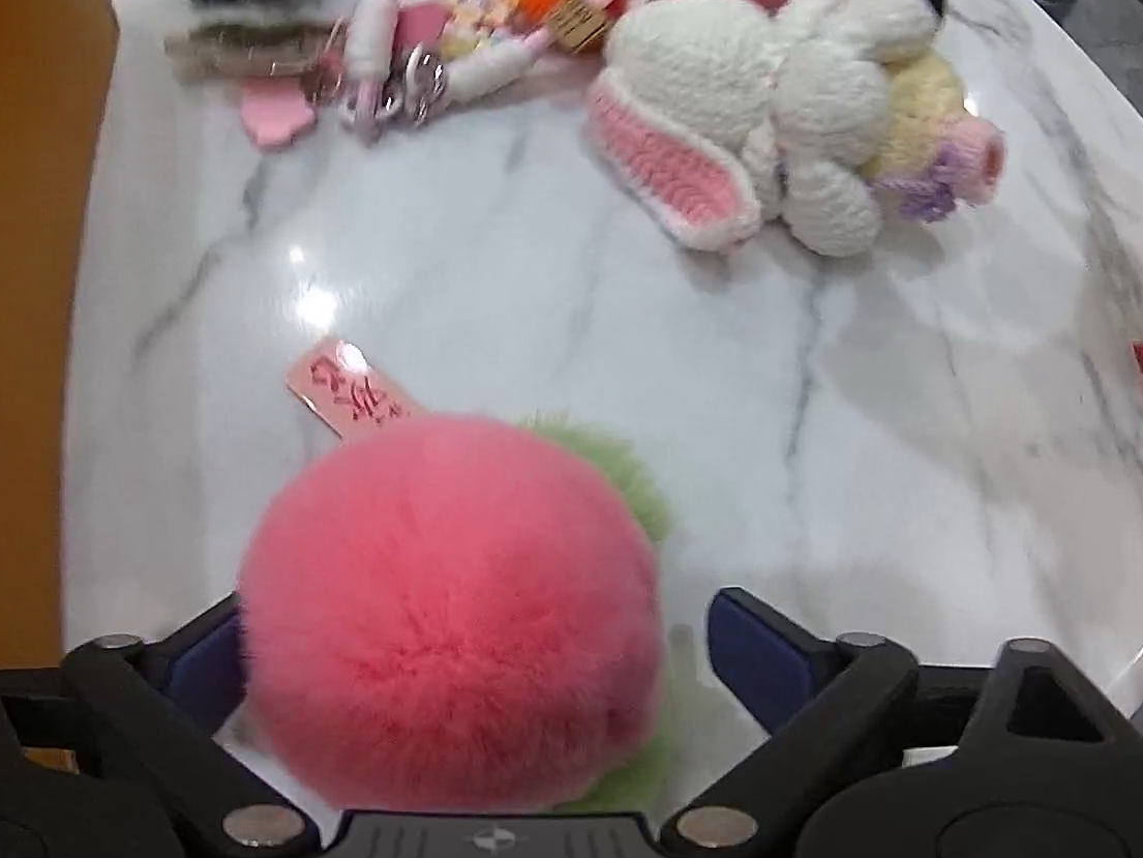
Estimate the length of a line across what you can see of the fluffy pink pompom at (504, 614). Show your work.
Physical size ≈ 7.2 cm
Edges: (240, 614), (661, 614)
Size in the image = 661 - 240 = 421 px
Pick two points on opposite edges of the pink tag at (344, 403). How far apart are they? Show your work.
Physical size ≈ 2.0 cm
Edges: (325, 424), (376, 369)
Size in the image = √((376 - 325)² + (424 - 369)²) = 75 px
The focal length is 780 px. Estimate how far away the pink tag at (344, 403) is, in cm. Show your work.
Distance from the camera = focal length × physical size / size in the image = 780 × 2.0 / 75 = 20.8 cm
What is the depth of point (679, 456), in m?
0.201
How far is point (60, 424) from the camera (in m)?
0.189
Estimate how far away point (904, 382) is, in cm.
21.5
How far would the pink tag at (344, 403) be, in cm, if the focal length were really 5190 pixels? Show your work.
Distance from the camera = focal length × physical size / size in the image = 5190 × 2.0 / 75 = 138.4 cm
